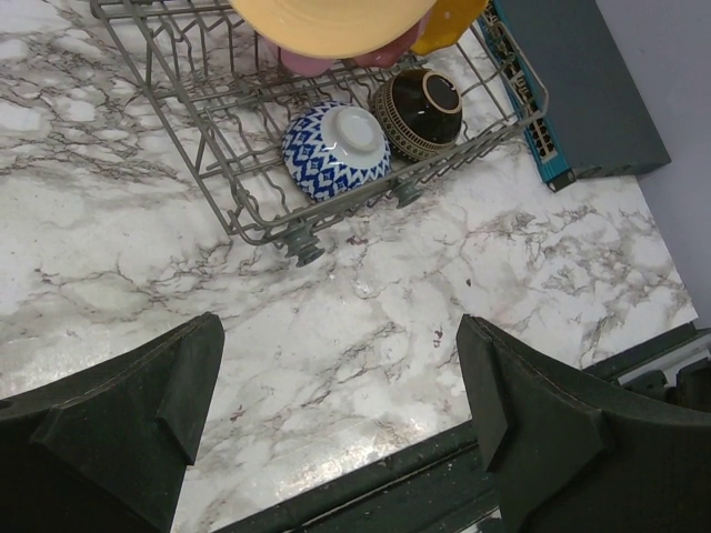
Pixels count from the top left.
sensor-to-plain yellow plate seen at column 314, row 28 distance: 309 mm
the plain yellow plate seen at column 314, row 28 horizontal side vs hand: left
